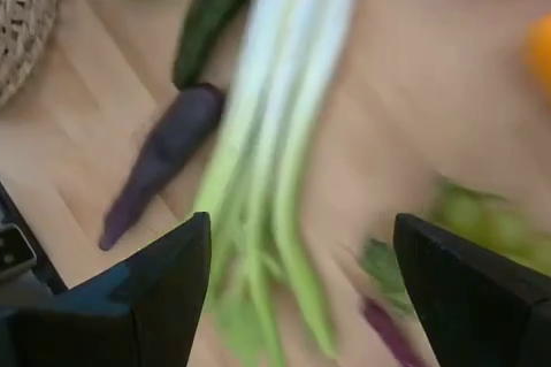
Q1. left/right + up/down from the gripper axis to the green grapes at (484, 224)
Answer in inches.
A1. The gripper should go 3.9 in to the right and 1.7 in down.

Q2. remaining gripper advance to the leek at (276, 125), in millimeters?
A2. 136 mm along the approach axis.

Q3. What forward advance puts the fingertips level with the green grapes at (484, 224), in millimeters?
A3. 74 mm in the pointing direction.

